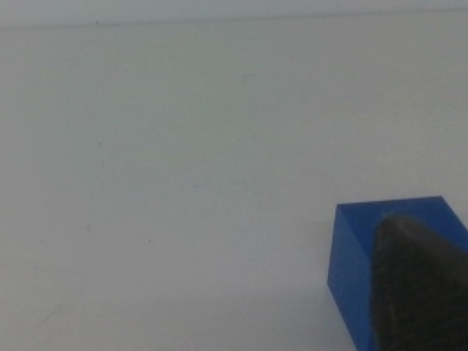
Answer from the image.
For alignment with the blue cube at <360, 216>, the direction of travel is right.
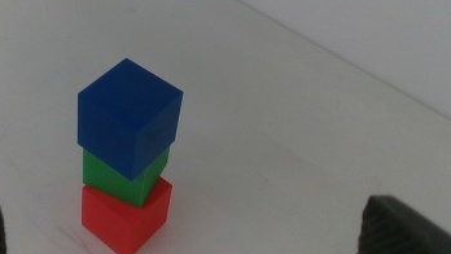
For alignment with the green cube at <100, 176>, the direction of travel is left.
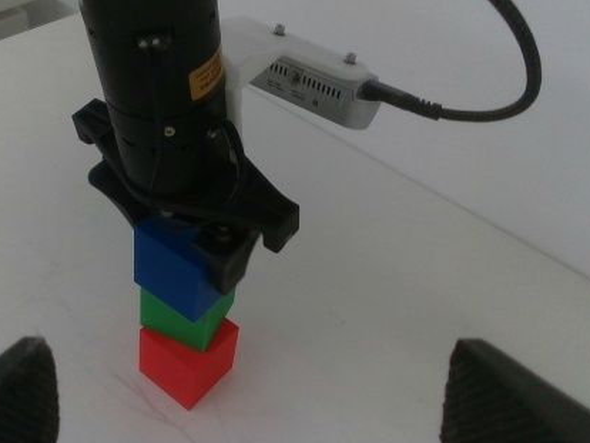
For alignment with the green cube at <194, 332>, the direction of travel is left.
